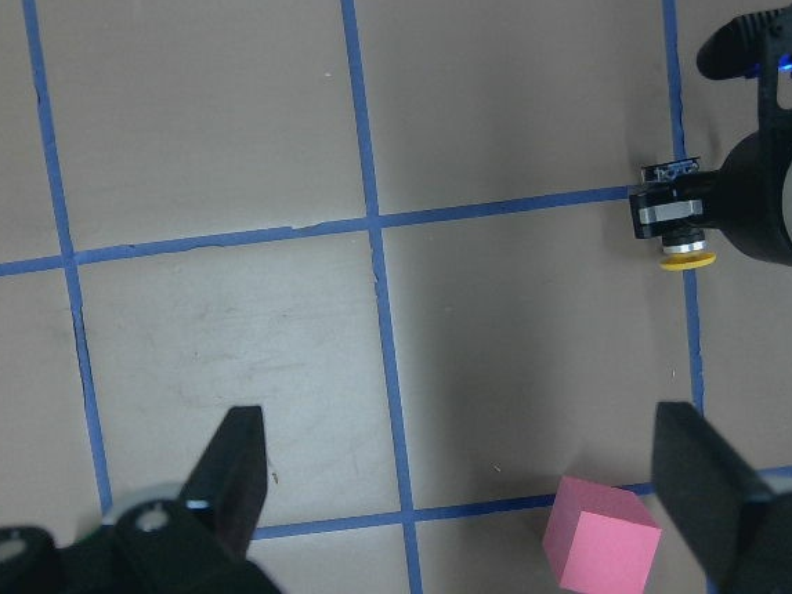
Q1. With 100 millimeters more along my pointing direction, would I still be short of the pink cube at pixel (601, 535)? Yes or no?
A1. yes

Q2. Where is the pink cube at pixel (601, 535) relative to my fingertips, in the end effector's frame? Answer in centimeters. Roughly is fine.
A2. It's 12 centimeters right, 21 centimeters down and 26 centimeters forward in the gripper's frame.

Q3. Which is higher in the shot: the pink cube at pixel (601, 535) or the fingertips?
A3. The fingertips are higher in the shot.

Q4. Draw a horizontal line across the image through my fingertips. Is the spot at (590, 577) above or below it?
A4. In the image, the spot at (590, 577) is below the fingertips.

